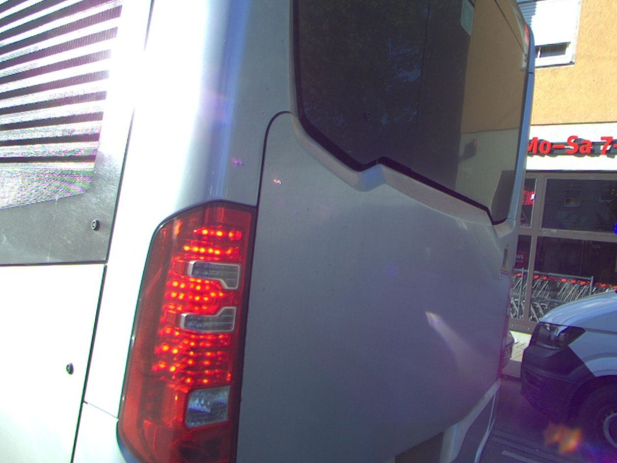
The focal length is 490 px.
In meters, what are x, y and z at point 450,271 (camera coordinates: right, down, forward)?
(0.57, 0.15, 1.93)

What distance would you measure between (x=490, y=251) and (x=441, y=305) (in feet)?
1.95

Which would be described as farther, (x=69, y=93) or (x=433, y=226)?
(x=433, y=226)

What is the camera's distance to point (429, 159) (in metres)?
1.78

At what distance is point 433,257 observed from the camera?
1820 millimetres

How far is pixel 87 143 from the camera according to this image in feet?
4.82

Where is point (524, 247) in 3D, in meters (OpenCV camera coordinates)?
(1.30, 0.10, 2.88)

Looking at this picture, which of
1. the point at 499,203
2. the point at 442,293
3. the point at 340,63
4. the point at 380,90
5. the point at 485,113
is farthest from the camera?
the point at 499,203

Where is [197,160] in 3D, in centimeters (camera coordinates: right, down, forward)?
(-26, -16, 120)

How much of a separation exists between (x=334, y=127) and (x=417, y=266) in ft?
2.00

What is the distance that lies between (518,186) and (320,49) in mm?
1853

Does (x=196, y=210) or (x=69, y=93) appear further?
(x=69, y=93)

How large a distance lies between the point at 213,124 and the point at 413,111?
763 millimetres

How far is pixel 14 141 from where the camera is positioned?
6.46 ft

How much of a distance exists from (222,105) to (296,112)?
176mm

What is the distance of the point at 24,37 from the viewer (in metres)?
2.00

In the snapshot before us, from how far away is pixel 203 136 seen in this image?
120cm

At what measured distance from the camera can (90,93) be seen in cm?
154

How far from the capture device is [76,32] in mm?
1788

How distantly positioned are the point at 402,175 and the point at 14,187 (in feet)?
4.31

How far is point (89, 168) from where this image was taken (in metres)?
1.60

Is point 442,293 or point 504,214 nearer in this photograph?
point 442,293

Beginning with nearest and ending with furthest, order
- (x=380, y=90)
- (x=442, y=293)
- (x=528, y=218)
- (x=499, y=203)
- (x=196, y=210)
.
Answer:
(x=196, y=210)
(x=380, y=90)
(x=442, y=293)
(x=499, y=203)
(x=528, y=218)
